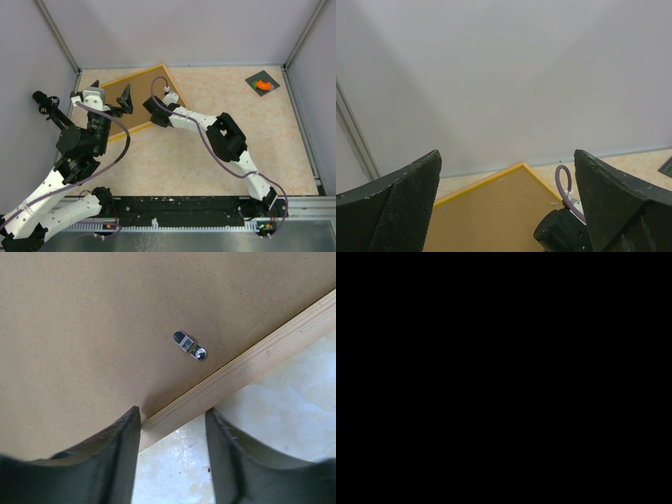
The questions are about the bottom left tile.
the small metal turn-clip at [190, 346] side relative to gripper (left/right): Right
forward fingertip travel left to the small metal turn-clip at [190, 346]: 1.0 inches
